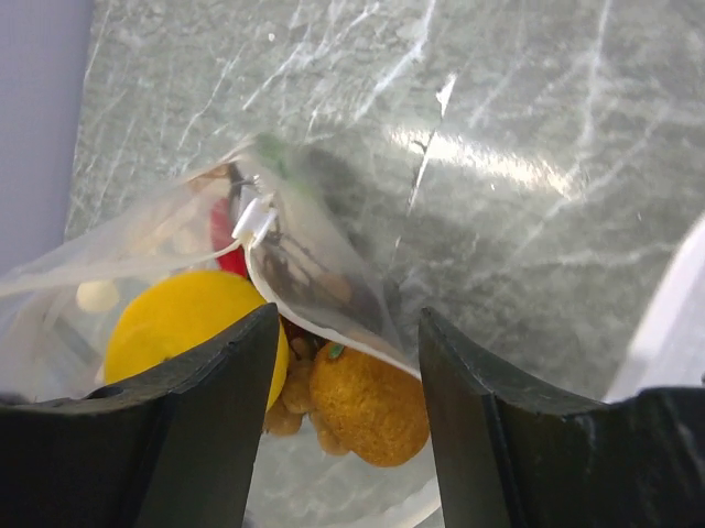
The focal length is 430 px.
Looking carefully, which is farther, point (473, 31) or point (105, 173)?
point (105, 173)

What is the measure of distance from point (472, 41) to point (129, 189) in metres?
0.422

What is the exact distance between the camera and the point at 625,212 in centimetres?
23.7

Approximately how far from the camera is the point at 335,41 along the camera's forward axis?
33.5cm

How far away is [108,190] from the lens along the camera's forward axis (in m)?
0.538

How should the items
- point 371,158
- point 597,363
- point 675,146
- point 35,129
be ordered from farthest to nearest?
point 35,129 > point 371,158 > point 597,363 > point 675,146

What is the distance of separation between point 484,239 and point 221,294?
16.7cm

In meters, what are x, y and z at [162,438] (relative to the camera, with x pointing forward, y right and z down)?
(0.066, -0.030, 0.027)

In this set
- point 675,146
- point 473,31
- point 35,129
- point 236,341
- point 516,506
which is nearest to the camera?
point 516,506

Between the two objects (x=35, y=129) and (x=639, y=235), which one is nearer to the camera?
(x=639, y=235)

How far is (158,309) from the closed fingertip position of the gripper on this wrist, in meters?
0.100

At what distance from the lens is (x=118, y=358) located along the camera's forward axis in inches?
7.54

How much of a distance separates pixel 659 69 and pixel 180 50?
0.424m

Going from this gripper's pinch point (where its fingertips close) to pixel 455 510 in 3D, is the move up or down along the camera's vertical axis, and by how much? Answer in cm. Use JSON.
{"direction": "down", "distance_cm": 3.2}

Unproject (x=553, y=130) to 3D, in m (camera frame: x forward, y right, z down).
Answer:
(0.254, 0.114, -0.078)

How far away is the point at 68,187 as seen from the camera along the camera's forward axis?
599 millimetres

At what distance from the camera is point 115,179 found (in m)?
0.528

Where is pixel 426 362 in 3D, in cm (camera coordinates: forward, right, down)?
(12.4, 1.9, 2.9)

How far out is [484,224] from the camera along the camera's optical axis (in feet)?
0.919

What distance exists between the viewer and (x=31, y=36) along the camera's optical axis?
526mm

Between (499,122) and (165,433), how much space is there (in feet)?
0.860

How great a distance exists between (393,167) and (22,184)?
1.792 feet

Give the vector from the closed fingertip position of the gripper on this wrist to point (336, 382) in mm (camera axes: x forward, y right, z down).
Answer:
(38, -5, 34)

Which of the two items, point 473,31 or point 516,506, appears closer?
point 516,506

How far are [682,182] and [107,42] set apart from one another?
0.604m

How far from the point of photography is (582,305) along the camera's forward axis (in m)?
0.251

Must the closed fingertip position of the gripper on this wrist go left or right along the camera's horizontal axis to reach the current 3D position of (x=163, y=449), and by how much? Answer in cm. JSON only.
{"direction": "left", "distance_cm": 2.5}
